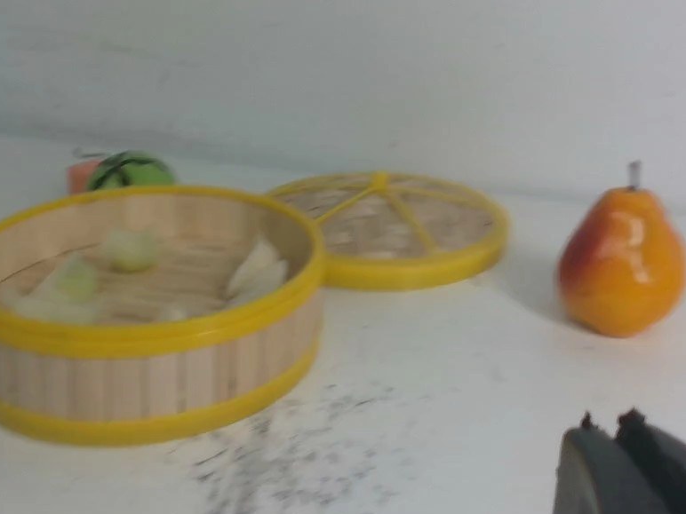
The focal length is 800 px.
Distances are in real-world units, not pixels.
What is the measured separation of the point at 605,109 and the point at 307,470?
1.370ft

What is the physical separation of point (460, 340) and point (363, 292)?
0.251 feet

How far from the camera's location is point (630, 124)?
2.084 feet

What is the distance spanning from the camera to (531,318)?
0.466 m

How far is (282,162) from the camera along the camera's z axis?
695 mm

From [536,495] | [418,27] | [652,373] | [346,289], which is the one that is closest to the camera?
[536,495]

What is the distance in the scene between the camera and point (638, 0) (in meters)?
0.598

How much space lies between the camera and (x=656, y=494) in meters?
0.093

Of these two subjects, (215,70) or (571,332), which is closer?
(571,332)

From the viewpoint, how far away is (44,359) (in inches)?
13.03

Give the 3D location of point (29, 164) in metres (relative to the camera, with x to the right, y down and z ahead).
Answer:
(-0.264, -0.078, 0.672)

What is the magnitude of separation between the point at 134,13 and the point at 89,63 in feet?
0.203

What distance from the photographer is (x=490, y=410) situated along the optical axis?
1.254ft

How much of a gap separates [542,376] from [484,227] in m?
0.161

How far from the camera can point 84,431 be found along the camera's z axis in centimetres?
34.2

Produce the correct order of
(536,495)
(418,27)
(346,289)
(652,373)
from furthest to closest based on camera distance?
(418,27) → (346,289) → (652,373) → (536,495)

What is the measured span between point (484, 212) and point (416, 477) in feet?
0.904

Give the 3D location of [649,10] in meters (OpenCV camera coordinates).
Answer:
(0.217, -0.175, 0.599)

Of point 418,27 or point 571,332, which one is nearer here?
point 571,332

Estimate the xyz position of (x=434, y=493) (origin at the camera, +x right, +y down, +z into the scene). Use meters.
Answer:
(0.037, 0.096, 0.327)

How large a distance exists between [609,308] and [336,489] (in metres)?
0.191

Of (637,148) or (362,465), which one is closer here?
(362,465)

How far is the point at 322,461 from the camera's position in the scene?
13.56 inches
